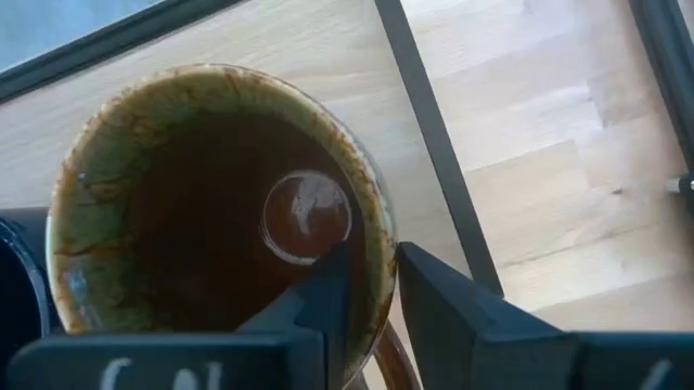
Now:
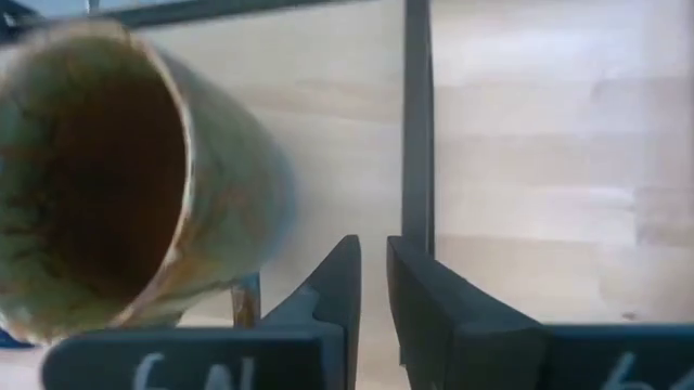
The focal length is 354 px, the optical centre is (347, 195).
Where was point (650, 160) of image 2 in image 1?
[592, 53]
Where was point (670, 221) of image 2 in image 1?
[623, 99]
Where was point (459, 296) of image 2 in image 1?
on the gripper
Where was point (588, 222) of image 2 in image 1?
[560, 124]
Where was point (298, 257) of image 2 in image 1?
hidden
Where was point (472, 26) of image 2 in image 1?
out of view
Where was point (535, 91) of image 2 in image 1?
[476, 21]
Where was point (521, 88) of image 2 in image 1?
[463, 22]
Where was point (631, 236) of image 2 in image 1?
[598, 123]
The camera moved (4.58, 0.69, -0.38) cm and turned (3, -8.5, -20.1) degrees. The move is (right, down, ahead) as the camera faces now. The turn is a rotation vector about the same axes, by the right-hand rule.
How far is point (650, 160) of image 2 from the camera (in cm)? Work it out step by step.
Same point in image 1: (592, 53)
Lens distortion: small
With the camera's turn undone = (592, 53) rotated by (-3, 8.5, 20.1) degrees = (711, 169)
Parallax in x = 711 - 650 = 61 px
Pixels from centre = 711 - 347 = 364 px
Depth = (focal length × move right - pixels from centre × move ahead) / parallax = (354 × 4.58 - 364 × (-0.38)) / 61 = (1621.32 - (-138.32)) / 61 = 1759.64 / 61 = 28.8 cm
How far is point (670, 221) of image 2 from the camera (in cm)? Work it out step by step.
Same point in image 1: (623, 99)
Lens distortion: small
With the camera's turn undone = (623, 99) rotated by (-3, 8.5, 20.1) degrees = (733, 230)
Parallax in x = 733 - 670 = 63 px
Pixels from centre = 733 - 347 = 386 px
Depth = (focal length × move right - pixels from centre × move ahead) / parallax = (354 × 4.58 - 386 × (-0.38)) / 63 = (1621.32 - (-146.68)) / 63 = 1768 / 63 = 28.1 cm
